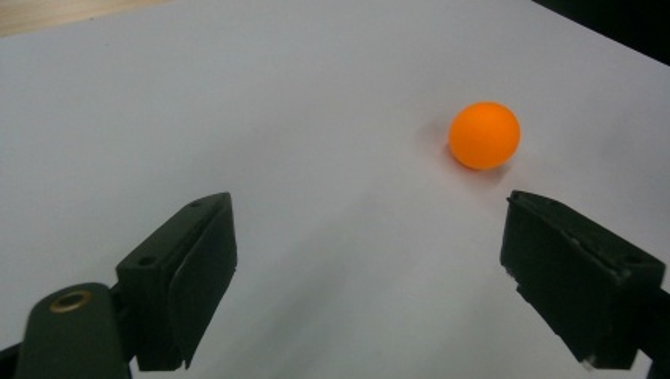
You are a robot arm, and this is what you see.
The orange ball near column 484, row 131: how wide (cm)? Just the number. -> 3.9
Tell me the distance between the camera and the orange ball near column 484, row 131. Answer in cm. Just the number. -> 19.1
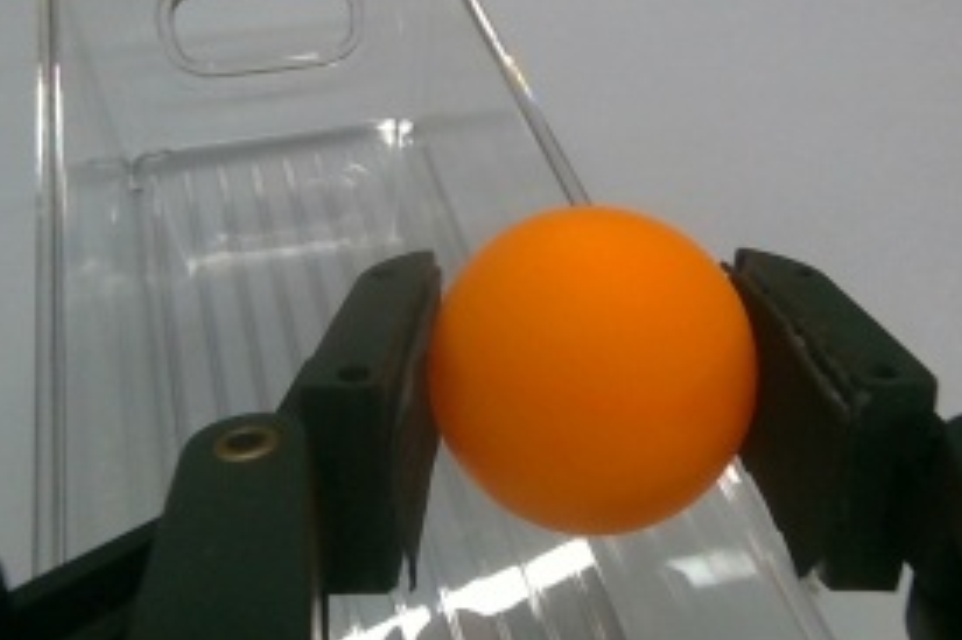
Tell me the distance between the camera and the orange ball near column 589, row 351. Answer in cm. Just the number. -> 6.8
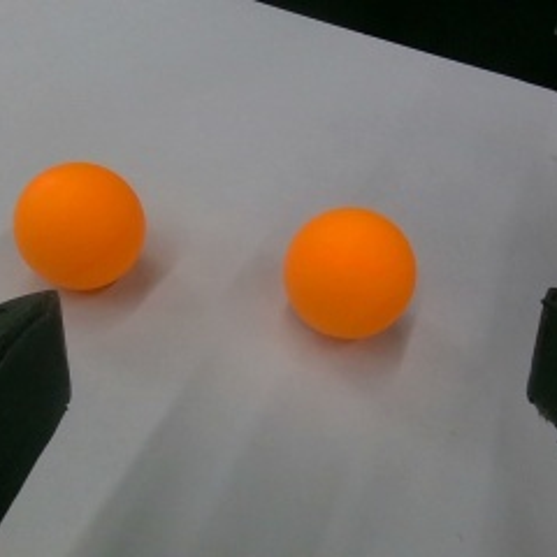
Tell me the distance between the camera and the orange ball near column 80, row 226. Answer in cm. Just the number. -> 14.4
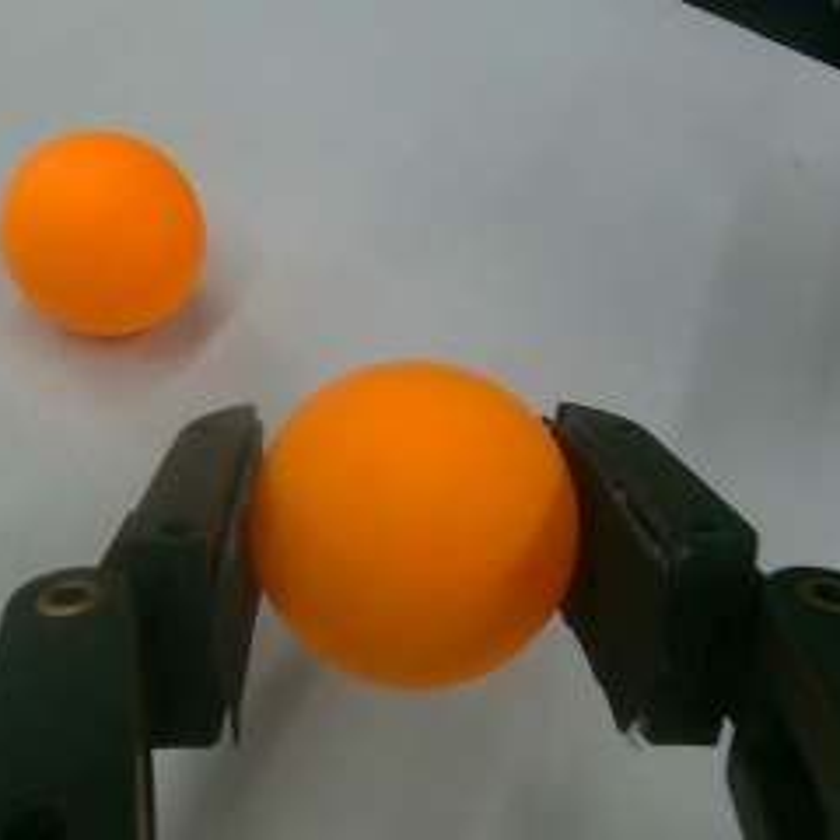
Tell me the distance between the camera and the orange ball near column 411, row 502. Answer in cm. Just the number. -> 6.9
